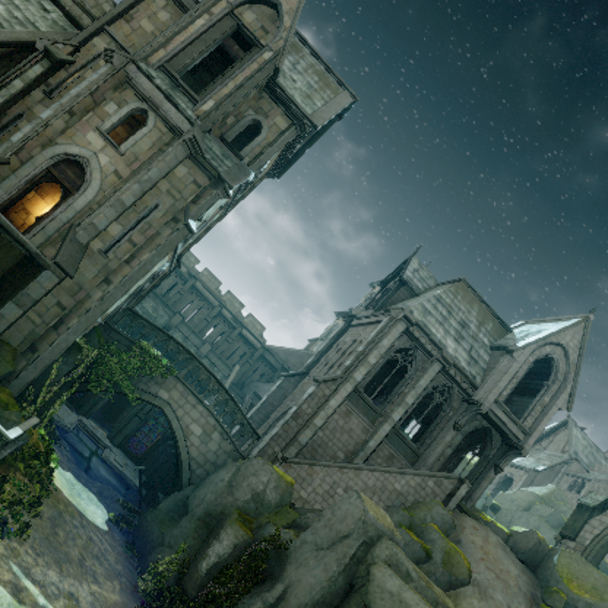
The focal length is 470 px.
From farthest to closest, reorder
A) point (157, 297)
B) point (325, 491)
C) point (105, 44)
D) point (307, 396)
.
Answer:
point (157, 297), point (307, 396), point (325, 491), point (105, 44)

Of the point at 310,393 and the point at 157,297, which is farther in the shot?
the point at 157,297

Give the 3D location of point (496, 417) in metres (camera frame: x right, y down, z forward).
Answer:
(11.24, 6.78, 29.26)

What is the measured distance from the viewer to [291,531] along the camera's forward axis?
17935 mm

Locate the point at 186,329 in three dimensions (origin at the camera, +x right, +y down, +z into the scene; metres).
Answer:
(-10.34, 2.22, 39.48)

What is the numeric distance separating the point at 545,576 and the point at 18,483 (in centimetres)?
2405

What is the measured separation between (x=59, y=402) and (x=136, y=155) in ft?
34.2

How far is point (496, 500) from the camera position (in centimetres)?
5020

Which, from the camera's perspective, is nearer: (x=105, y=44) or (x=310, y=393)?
(x=105, y=44)

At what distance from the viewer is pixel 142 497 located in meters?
26.9

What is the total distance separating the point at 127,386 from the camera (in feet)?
65.3

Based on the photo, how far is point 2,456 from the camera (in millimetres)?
12899

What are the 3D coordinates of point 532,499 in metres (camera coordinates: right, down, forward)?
(22.01, 19.16, 48.29)

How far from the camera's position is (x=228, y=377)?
3840cm

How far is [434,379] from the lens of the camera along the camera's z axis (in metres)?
29.3

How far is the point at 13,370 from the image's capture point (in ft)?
50.9

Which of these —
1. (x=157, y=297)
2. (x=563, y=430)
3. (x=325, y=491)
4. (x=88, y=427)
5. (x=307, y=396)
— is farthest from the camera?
(x=563, y=430)

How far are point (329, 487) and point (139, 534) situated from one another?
369 inches

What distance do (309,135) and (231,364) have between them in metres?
23.8

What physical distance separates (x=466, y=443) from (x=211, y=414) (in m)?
19.5

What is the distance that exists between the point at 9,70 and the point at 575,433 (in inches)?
2777

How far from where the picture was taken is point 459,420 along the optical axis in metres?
28.9

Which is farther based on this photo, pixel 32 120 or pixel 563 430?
pixel 563 430
